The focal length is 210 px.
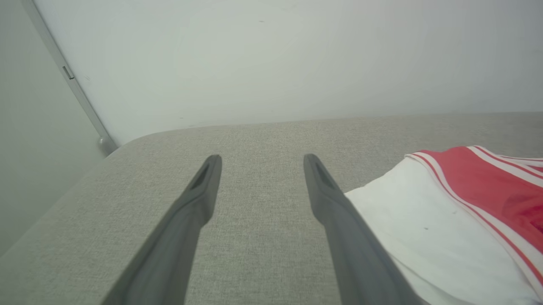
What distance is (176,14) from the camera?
0.471m

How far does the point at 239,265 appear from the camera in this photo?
0.169m

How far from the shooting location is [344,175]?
0.794 ft

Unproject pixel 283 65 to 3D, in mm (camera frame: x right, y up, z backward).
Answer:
(33, 198, -518)

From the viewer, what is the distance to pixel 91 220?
23.2 centimetres

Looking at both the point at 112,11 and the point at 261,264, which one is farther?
the point at 112,11

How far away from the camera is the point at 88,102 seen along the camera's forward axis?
1.994 feet

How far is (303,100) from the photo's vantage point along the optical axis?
564 mm

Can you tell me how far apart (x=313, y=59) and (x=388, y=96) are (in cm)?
22.3

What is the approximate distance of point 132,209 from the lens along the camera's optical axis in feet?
0.775

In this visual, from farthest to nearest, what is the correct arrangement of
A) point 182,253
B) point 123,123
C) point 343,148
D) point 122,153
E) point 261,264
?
point 123,123 → point 122,153 → point 343,148 → point 261,264 → point 182,253

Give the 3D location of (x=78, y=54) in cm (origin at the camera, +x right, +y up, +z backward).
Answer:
(-51.5, 24.4, -53.3)

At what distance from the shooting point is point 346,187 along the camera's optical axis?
0.740ft

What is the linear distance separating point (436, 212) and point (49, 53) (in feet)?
2.748

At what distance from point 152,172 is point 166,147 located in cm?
7.5

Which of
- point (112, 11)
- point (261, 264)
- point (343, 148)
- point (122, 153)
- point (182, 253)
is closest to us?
point (182, 253)

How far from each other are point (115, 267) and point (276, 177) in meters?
0.179

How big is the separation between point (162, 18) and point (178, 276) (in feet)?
1.901

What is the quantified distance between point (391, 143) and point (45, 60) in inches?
31.08

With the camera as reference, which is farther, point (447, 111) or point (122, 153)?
point (447, 111)

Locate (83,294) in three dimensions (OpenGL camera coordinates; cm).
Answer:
(-15.7, -12.6, -16.3)

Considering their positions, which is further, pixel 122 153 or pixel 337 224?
pixel 122 153

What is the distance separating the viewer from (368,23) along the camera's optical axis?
455mm
